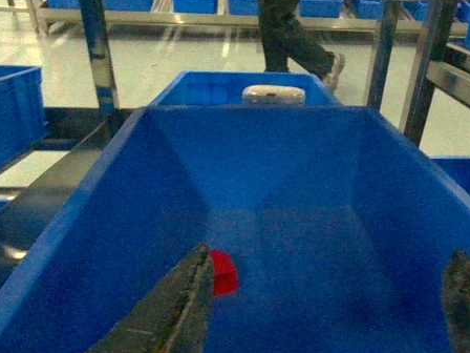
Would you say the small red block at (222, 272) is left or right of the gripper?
left
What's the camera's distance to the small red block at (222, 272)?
19.2 inches
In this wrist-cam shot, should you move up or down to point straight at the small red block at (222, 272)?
down
